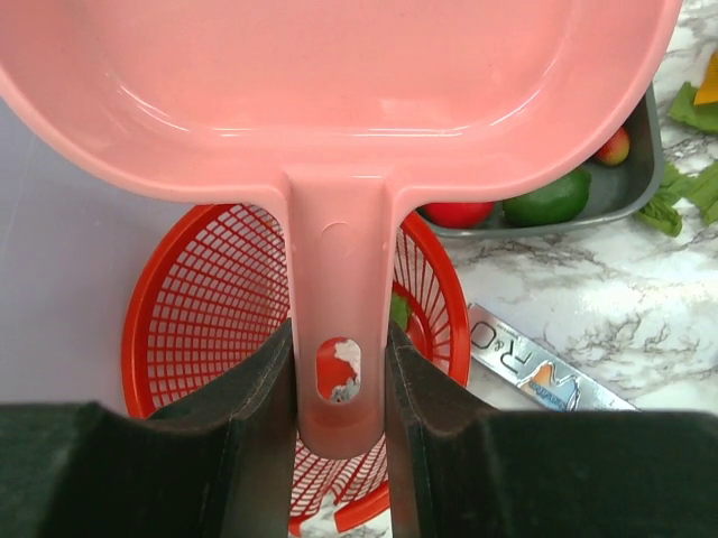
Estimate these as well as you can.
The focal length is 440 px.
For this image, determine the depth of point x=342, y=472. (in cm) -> The depth is 33.4 cm.
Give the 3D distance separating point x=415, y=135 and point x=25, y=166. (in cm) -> I get 25.4 cm.
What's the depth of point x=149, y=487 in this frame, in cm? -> Estimated at 4.7 cm.
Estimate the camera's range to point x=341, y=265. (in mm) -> It's roughly 108 mm from the lens.
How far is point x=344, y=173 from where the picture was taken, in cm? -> It's about 10.1 cm away.
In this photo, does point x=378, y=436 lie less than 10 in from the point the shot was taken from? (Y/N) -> Y
